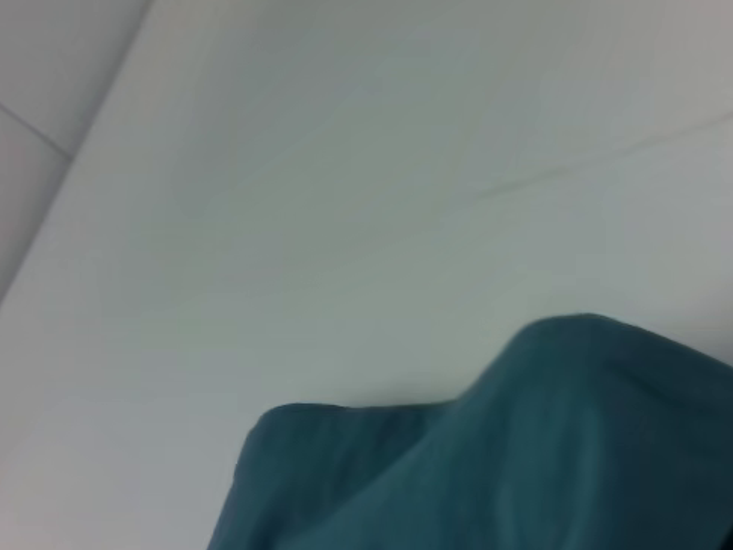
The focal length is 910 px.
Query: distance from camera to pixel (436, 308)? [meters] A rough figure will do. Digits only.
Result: 0.40
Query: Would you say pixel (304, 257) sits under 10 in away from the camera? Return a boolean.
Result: false
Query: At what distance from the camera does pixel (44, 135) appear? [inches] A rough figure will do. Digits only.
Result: 36
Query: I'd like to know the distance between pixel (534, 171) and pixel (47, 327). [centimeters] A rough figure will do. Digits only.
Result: 46
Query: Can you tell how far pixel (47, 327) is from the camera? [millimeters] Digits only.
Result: 727
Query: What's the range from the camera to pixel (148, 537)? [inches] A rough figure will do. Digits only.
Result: 18
